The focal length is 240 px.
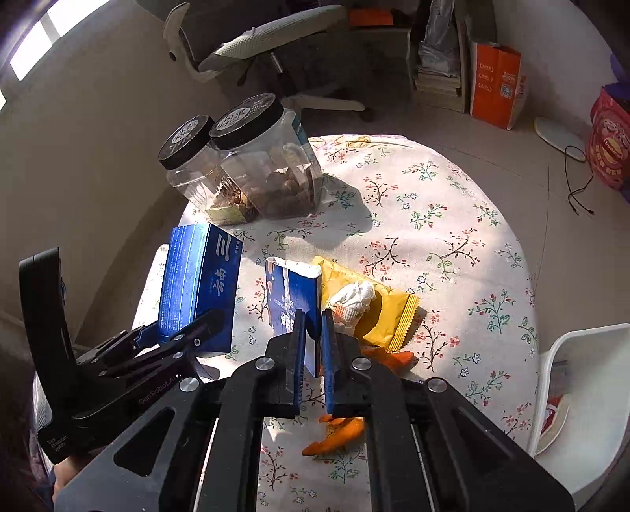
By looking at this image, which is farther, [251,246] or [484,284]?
[251,246]

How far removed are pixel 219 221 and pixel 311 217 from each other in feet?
0.52

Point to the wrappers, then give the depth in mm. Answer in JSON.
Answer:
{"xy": [374, 311], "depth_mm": 232}

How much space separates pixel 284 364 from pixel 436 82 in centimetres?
108.6

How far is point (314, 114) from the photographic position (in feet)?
3.11

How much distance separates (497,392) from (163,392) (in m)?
0.27

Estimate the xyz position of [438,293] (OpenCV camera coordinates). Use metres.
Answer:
(0.129, 0.037, 0.228)

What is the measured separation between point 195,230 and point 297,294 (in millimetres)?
109

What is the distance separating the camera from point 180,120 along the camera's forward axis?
2.813 ft

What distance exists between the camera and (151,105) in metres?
0.71

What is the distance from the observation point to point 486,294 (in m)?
0.21

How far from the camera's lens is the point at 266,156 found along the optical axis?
0.26 meters

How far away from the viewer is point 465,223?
0.841 feet

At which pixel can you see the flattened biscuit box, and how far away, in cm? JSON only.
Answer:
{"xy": [293, 299], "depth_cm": 14.2}

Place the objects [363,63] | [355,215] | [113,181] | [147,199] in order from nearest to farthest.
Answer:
[355,215] → [113,181] → [147,199] → [363,63]

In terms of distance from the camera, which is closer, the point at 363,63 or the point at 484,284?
the point at 484,284

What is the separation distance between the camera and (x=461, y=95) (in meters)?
0.67

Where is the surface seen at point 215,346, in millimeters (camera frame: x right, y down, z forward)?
(-77, 69, 167)

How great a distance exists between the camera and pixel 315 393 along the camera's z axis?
223 mm
